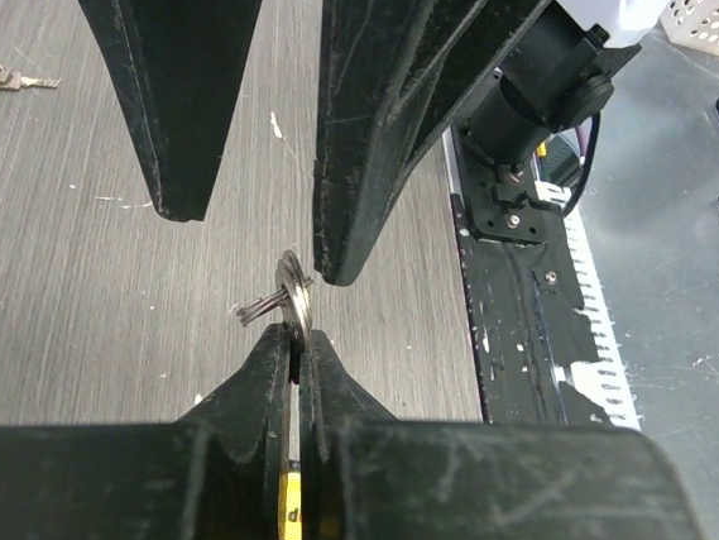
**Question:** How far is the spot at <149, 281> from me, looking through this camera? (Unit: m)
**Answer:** 0.341 m.

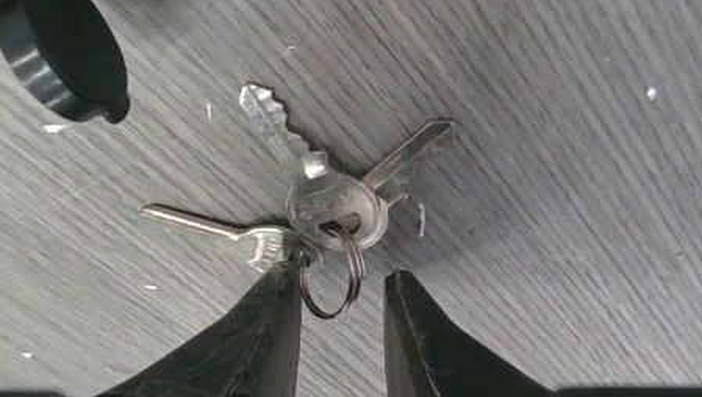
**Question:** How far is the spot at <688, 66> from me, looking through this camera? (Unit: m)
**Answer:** 0.113 m.

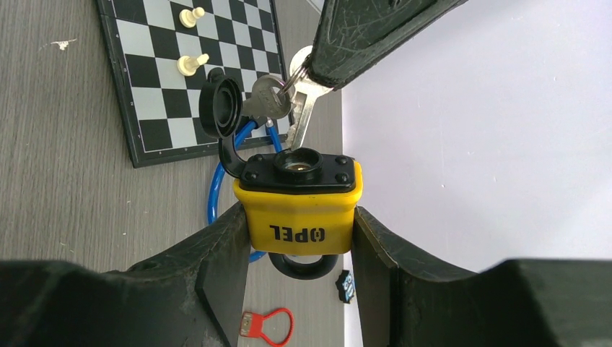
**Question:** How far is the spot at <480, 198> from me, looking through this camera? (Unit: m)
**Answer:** 0.653 m.

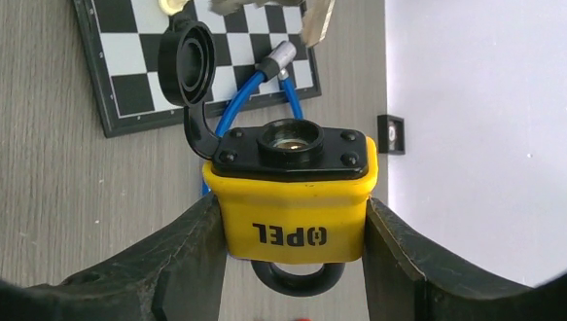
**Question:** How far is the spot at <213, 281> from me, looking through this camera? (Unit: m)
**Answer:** 0.116 m.

